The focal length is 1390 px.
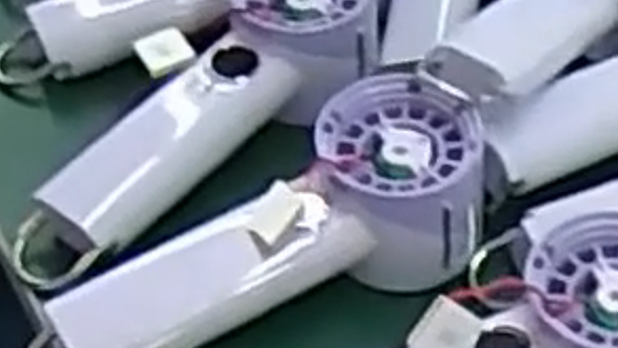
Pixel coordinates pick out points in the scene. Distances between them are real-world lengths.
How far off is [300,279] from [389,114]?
0.247 feet

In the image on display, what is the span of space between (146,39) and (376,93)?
0.350 ft

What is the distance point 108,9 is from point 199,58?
6.6 cm

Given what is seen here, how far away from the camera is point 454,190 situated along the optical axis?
51.7cm

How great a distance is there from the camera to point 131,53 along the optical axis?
60.7 cm

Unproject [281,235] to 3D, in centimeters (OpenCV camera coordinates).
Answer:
(-1.0, 2.2, 51.3)

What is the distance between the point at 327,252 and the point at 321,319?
0.025 m

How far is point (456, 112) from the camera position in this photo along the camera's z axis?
539 millimetres

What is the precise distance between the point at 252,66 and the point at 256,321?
12.4 centimetres

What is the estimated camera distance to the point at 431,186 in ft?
1.690

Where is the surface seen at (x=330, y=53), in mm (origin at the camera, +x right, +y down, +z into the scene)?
(9, -51, 594)

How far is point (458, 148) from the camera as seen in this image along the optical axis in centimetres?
52.5

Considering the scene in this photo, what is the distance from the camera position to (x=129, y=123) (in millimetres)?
572

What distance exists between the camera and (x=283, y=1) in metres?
0.608

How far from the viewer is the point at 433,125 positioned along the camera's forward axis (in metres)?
0.545

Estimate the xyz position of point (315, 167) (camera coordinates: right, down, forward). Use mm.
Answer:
(2, -2, 530)

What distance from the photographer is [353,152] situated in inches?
21.19

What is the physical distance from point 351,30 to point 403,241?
111mm
